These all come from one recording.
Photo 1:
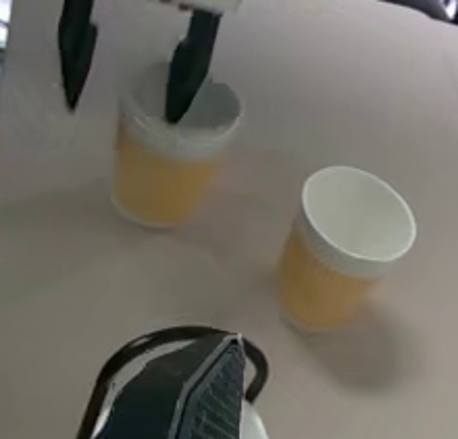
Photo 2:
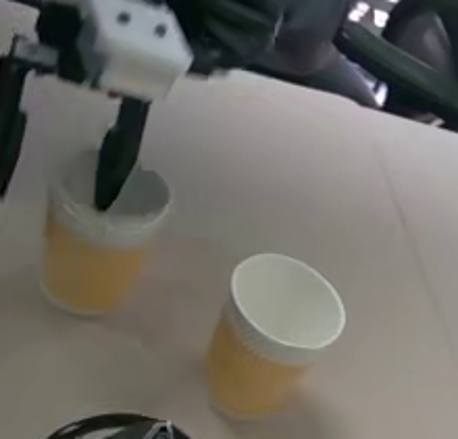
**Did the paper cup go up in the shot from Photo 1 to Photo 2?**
No

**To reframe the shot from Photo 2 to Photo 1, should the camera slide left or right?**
Left

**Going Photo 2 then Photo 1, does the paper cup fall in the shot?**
No

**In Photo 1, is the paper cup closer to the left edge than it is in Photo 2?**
No

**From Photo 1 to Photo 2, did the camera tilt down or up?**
Up

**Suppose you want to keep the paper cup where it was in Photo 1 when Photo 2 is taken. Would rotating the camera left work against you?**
No

